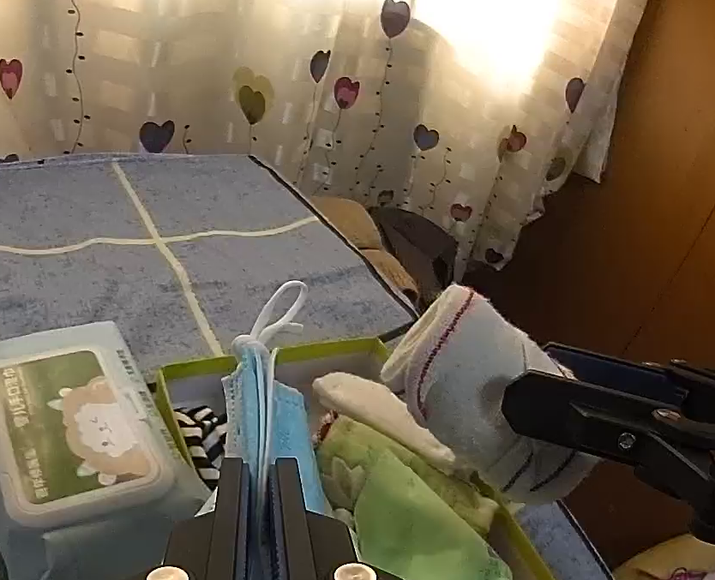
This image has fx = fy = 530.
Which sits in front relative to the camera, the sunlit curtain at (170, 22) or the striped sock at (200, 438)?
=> the striped sock
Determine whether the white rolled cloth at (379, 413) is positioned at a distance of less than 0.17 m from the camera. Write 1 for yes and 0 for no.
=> 0
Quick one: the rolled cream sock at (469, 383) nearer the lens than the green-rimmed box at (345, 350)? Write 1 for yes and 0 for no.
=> 1
